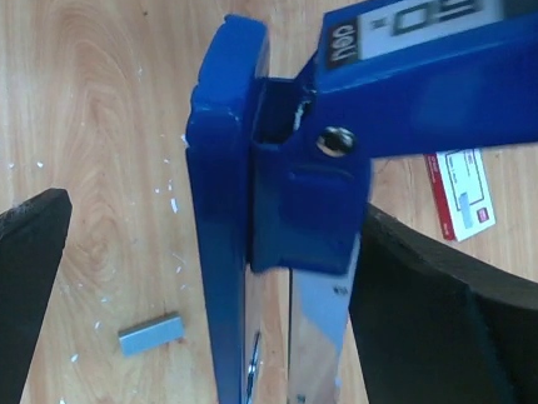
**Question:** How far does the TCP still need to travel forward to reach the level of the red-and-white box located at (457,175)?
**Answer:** 4.7 inches

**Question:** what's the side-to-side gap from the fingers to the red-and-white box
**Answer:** 6.9 inches right

